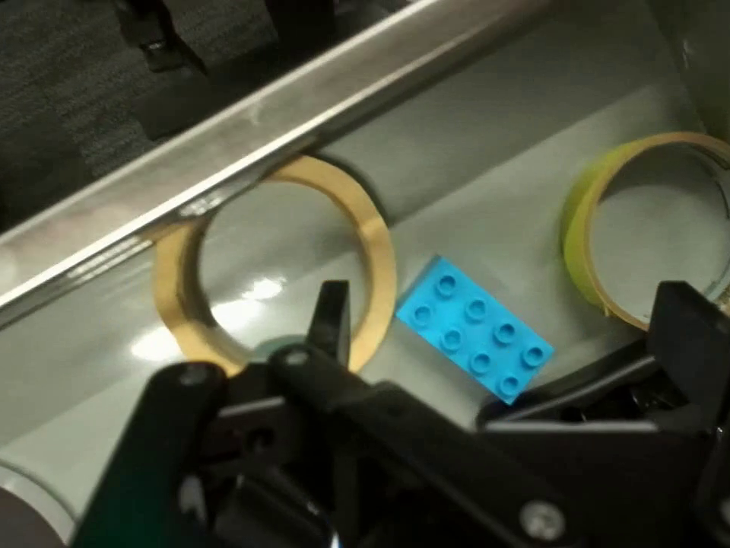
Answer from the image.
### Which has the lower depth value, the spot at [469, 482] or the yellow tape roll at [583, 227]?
the spot at [469, 482]

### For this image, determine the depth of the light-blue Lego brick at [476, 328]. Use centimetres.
about 23.1 cm

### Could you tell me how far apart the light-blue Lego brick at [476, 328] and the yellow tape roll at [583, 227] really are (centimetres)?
about 5.9 cm

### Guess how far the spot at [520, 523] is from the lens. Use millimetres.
about 65 mm

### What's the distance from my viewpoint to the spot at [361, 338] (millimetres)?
about 224 mm

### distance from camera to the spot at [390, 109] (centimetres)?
about 24.1 cm

